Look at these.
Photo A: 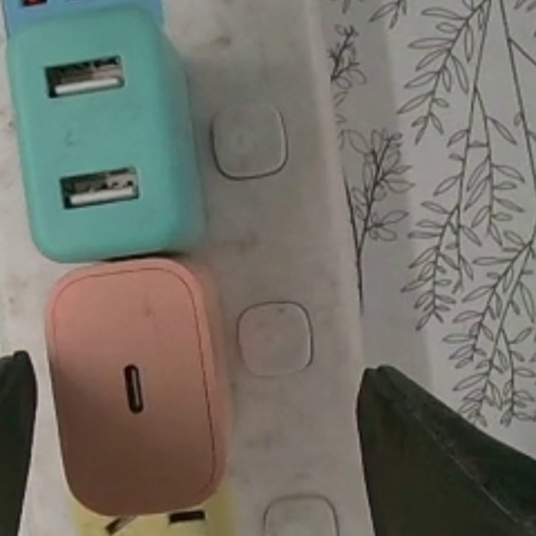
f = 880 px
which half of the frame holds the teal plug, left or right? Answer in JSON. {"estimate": "left"}
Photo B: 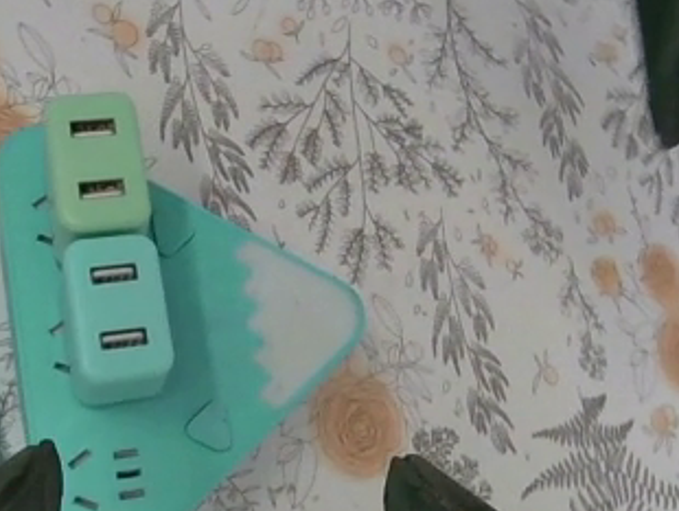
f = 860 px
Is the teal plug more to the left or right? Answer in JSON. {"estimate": "left"}
